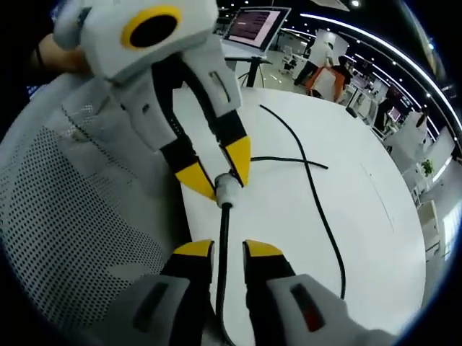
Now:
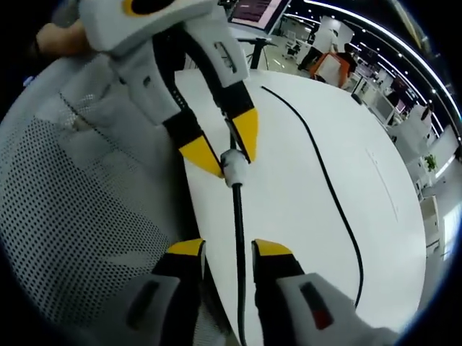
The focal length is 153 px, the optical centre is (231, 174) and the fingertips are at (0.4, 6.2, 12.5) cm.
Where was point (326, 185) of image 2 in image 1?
[314, 202]
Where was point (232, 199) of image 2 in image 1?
[220, 218]
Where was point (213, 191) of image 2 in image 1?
[205, 210]
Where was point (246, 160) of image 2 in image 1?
[239, 184]
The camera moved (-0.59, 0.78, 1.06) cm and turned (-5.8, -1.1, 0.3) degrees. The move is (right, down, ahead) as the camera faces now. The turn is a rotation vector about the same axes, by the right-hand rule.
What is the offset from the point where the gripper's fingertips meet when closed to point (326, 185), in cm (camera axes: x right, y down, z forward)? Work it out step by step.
In image 1: (314, 202)
Lens distortion: too large to triangulate
Estimated depth ≈ 26.4 cm
Right of the camera ≈ 19.3 cm
Down from the camera ≈ 2.2 cm
Offset = (right, down, depth) - fingertips = (19.3, 2.2, 26.4) - (0.4, 6.2, 12.5) = (18.9, -4.0, 13.9) cm
Would the fingertips close on that exact spot? no
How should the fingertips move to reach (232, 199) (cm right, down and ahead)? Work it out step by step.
In image 1: (220, 218)
Lens distortion: small
Without the rotation = (220, 218) rotated by (5.8, 1.1, -0.3) degrees = (223, 202)
Shift in x = 223 - 232 = -9 px, too small to triangulate
Estimated depth ≈ 22.4 cm
Right of the camera = (x - centre x) × depth / focal length = (232 - 231) × 22.4 / 153 = 0.1 cm
Down from the camera = (y - centre y) × depth / focal length = (199 - 174) × 22.4 / 153 = 3.7 cm
Offset = (right, down, depth) - fingertips = (0.1, 3.7, 22.4) - (0.4, 6.2, 12.5) = (-0.3, -2.5, 9.9) cm
Would the fingertips close on that exact spot? no
